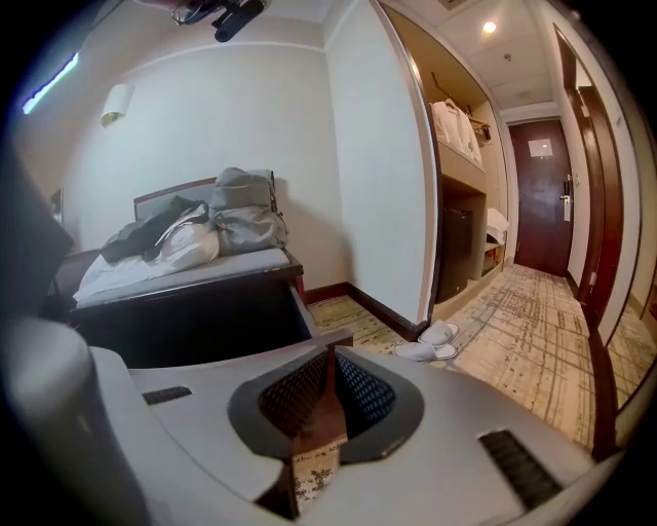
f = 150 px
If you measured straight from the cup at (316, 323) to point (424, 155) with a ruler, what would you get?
not in view

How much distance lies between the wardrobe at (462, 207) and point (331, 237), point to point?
approx. 0.896 m

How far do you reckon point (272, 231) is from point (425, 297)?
approx. 0.703 m

